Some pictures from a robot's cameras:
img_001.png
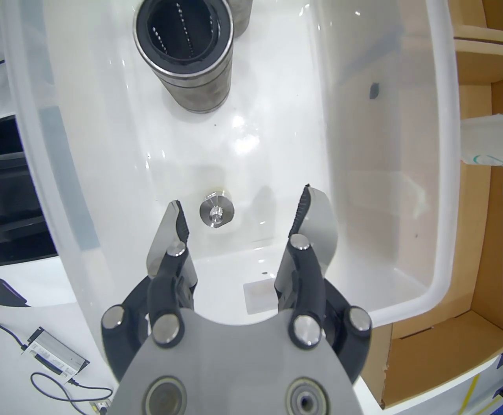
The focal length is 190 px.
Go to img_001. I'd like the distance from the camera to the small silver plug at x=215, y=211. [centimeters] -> The depth is 13.1 centimeters.
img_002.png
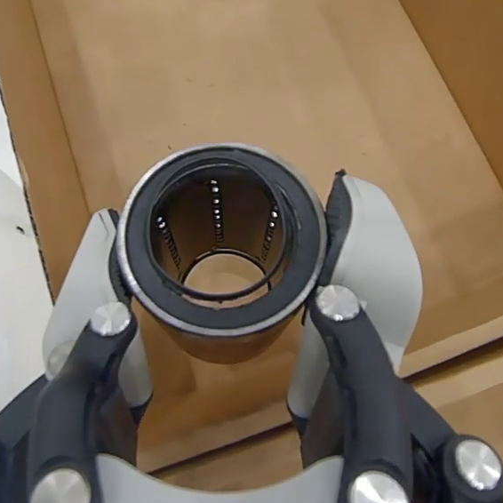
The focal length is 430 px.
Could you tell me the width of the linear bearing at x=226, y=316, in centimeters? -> 5.2 centimeters, roughly.
